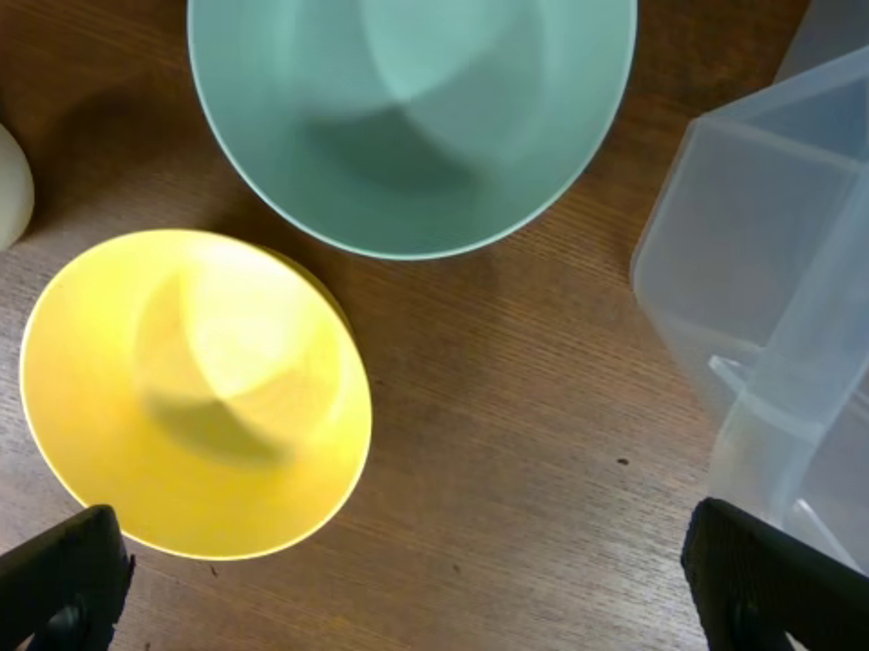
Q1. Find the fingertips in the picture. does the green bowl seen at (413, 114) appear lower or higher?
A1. higher

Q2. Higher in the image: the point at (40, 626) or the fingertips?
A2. the fingertips

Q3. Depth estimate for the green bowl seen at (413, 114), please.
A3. 206 mm

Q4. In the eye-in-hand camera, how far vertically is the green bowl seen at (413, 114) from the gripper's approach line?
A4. up by 48 mm

